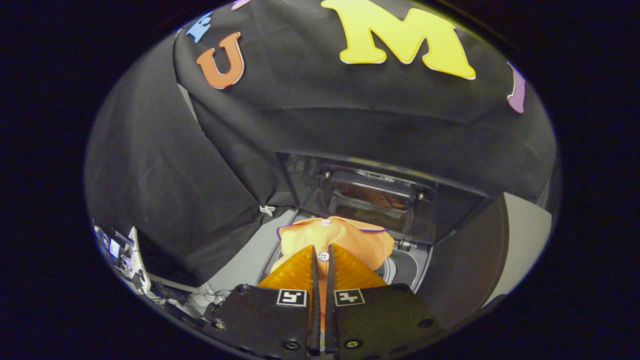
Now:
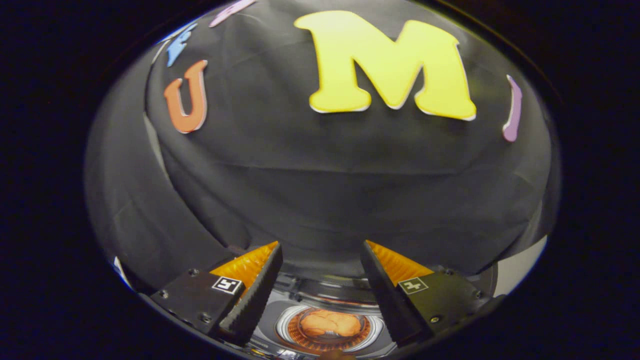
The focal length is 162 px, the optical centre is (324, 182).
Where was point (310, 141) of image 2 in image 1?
[341, 85]
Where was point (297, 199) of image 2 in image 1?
[328, 133]
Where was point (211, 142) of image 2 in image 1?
[248, 92]
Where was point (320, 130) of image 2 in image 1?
[348, 77]
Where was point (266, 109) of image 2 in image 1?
[302, 62]
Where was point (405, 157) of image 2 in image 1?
[416, 100]
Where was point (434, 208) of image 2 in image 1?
[443, 148]
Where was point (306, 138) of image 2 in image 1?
[337, 83]
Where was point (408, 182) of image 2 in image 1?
[420, 121]
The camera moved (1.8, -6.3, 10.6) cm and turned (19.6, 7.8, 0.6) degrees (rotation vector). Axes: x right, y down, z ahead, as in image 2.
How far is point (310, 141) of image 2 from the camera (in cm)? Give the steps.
Same point in image 1: (341, 85)
Lens distortion: too large to triangulate
Depth ≈ 36.2 cm
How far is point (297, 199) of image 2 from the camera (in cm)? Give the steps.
Same point in image 1: (328, 133)
Lens distortion: too large to triangulate
Depth ≈ 48.5 cm
